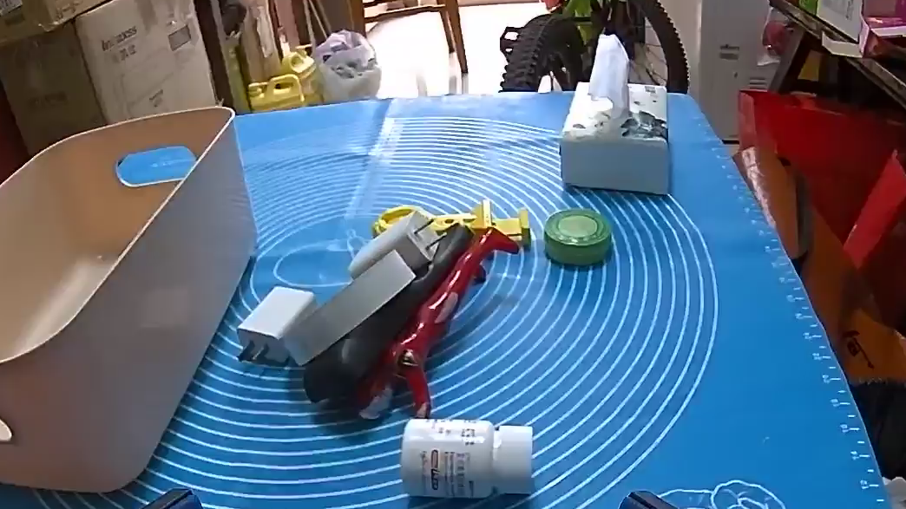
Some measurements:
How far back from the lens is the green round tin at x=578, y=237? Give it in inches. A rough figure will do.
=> 17 inches
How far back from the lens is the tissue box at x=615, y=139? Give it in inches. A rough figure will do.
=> 19 inches
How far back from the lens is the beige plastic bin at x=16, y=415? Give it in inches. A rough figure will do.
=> 11 inches
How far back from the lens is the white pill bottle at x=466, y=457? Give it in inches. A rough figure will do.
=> 12 inches
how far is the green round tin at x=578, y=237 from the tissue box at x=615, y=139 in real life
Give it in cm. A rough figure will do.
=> 11 centimeters
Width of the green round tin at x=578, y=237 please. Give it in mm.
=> 49 millimeters
